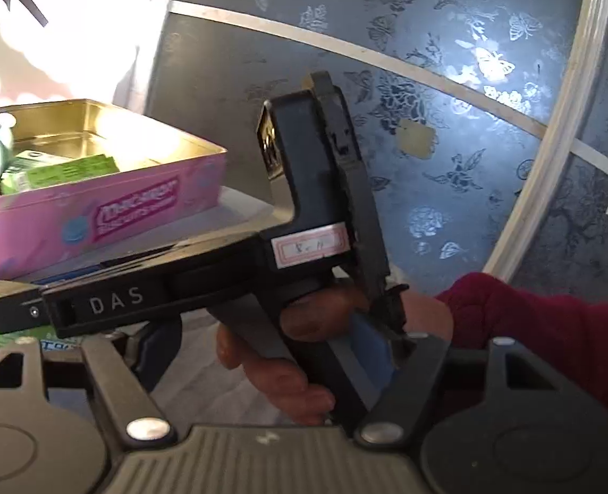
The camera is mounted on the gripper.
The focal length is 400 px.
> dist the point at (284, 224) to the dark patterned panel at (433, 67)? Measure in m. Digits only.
0.498
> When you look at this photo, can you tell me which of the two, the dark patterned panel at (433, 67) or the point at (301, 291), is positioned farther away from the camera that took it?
dark patterned panel at (433, 67)
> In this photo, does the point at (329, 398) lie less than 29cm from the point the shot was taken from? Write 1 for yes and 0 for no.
1
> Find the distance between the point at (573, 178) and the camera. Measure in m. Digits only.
0.490
